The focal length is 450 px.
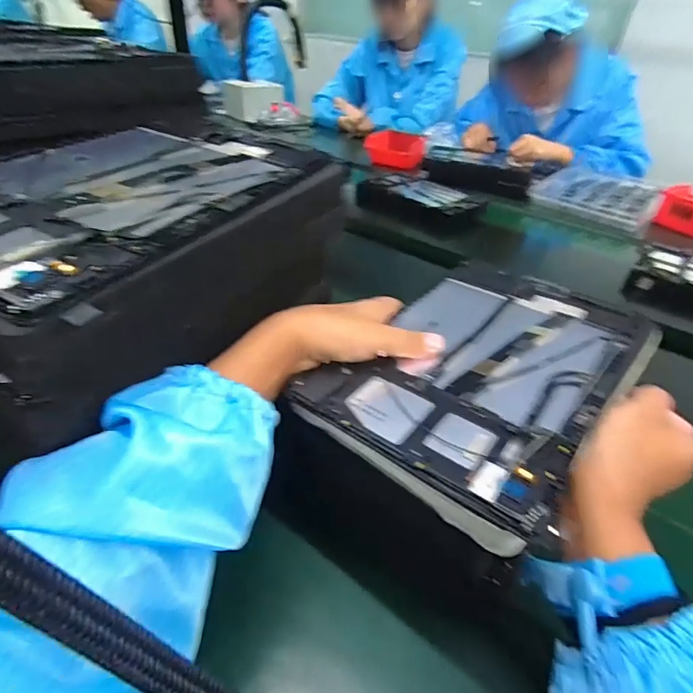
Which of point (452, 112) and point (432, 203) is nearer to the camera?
point (432, 203)

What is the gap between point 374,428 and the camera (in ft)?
0.794

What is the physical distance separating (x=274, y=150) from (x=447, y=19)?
2.405 metres

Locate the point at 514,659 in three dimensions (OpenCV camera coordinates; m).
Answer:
(0.105, 0.195, 0.278)

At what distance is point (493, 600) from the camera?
30.0cm

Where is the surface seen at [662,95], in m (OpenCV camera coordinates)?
(1.241, -0.983, 1.750)

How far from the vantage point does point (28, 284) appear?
0.172 metres

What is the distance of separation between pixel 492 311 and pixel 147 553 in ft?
0.908

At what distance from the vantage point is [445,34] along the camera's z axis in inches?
53.24

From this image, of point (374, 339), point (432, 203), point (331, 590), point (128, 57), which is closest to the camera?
point (374, 339)

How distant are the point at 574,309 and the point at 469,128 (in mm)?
996

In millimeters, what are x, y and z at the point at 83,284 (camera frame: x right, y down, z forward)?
(-104, -24, 176)

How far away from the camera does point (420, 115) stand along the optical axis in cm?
134.2

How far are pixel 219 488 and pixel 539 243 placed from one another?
0.956 meters

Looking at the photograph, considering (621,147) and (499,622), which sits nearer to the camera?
(499,622)

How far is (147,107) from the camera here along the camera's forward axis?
1.232ft

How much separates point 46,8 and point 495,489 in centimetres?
271.5

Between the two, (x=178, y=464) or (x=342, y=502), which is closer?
(x=178, y=464)

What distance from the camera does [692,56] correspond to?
1.577 metres

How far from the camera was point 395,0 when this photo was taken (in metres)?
1.240

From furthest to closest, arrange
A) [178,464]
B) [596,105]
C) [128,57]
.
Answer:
[596,105], [128,57], [178,464]

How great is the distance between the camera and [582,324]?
32.9 centimetres

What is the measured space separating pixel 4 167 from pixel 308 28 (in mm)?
2604
